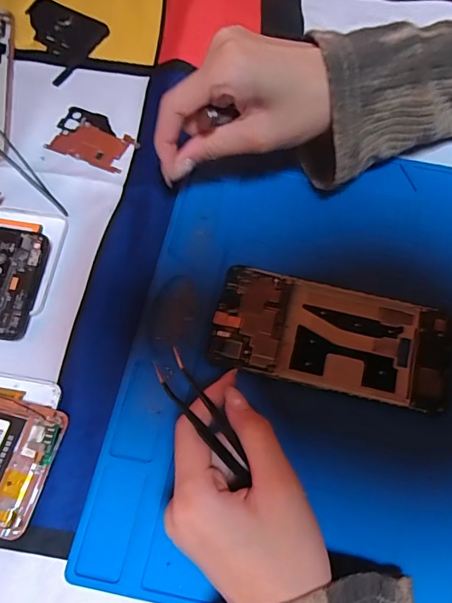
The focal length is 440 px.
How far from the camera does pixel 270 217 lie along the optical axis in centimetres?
32.3

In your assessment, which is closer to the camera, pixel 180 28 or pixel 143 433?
pixel 143 433

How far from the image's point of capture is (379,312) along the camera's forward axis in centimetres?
28.5

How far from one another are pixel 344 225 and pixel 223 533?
0.226m

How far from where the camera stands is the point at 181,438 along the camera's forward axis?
203mm

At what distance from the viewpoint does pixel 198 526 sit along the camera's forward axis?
177 millimetres

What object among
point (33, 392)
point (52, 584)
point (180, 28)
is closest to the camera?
point (52, 584)

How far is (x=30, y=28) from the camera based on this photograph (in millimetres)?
406

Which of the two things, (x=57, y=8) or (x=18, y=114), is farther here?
(x=57, y=8)

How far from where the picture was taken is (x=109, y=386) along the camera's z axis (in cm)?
26.7

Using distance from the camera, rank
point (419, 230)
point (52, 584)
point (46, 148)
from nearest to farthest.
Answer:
point (52, 584)
point (419, 230)
point (46, 148)

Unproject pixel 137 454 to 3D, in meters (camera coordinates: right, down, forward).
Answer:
(-0.051, 0.093, 0.250)

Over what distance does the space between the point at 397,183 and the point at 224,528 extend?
10.69 inches

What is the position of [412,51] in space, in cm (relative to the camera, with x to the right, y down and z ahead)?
(10.9, -13.9, 26.8)

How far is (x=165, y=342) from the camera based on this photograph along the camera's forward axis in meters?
0.280

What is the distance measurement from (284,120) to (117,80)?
0.587 feet

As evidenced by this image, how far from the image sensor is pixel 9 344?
281mm

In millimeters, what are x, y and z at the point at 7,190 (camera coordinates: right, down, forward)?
(-154, -73, 331)

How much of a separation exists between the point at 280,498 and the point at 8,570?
0.158 meters

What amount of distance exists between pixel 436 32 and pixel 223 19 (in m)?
0.199

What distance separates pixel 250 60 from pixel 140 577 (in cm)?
28.2

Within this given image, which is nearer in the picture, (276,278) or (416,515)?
(416,515)

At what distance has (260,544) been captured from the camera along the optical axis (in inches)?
7.01
